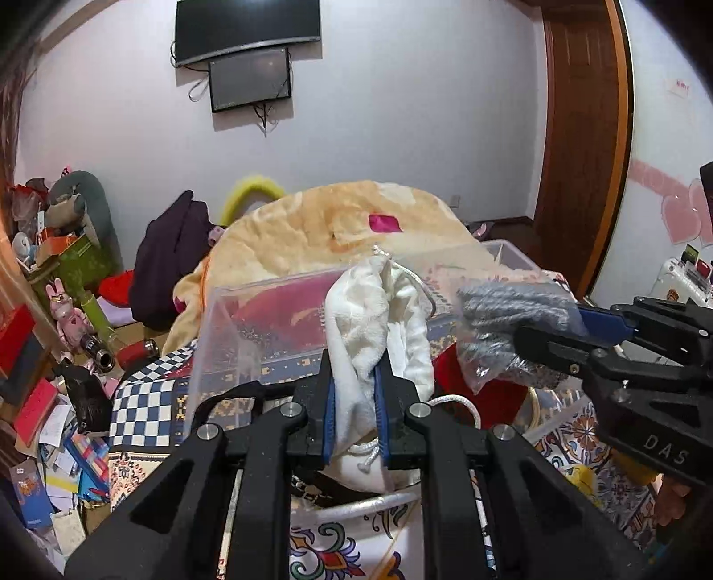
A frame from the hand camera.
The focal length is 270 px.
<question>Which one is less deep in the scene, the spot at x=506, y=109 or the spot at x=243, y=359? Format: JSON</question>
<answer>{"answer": "spot at x=243, y=359"}</answer>
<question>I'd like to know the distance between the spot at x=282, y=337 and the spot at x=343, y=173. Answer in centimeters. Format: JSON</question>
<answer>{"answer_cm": 139.3}</answer>
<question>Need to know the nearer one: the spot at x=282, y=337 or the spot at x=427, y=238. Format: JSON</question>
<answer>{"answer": "spot at x=282, y=337"}</answer>
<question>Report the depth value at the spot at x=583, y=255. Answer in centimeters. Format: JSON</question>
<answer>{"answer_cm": 151.1}</answer>
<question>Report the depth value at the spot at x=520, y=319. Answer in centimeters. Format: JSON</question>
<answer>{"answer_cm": 11.6}</answer>
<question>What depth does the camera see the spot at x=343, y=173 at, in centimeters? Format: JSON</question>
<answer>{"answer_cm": 143.9}</answer>
